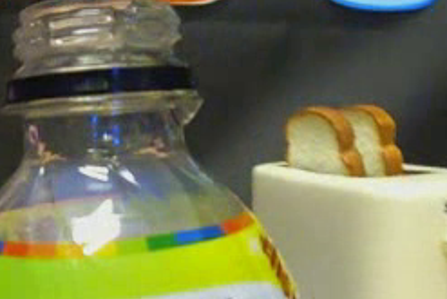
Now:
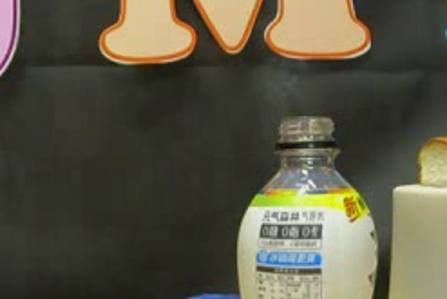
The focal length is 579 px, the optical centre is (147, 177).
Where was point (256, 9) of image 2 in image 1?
out of view
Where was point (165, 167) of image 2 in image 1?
out of view
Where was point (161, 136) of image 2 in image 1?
out of view
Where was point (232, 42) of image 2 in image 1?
out of view
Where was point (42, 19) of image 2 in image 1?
out of view
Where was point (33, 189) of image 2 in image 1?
out of view
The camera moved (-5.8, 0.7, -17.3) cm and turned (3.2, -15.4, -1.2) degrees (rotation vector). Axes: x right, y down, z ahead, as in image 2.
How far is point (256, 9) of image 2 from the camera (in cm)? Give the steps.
Same point in image 1: out of view, so can't triangulate
Depth by eye ≈ 79.5 cm
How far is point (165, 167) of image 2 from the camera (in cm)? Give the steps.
Same point in image 1: out of view, so can't triangulate
Depth by eye ≈ 81.6 cm
